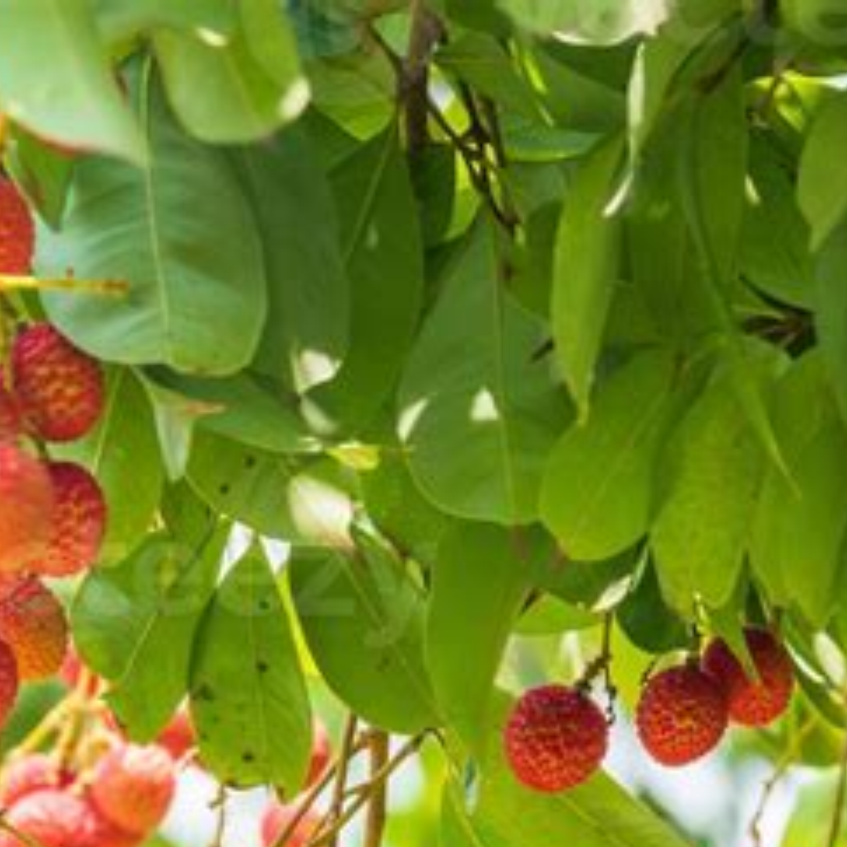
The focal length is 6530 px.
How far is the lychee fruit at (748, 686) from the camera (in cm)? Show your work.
Opposite edges: (716, 638), (759, 730)
Real span ≈ 2.9 cm
Span in the image = √((759 − 716)² + (730 − 638)²) = 102 px
Distance = focal length × real span ÷ span in the image = 6530 × 2.9 ÷ 102 = 185.7 cm
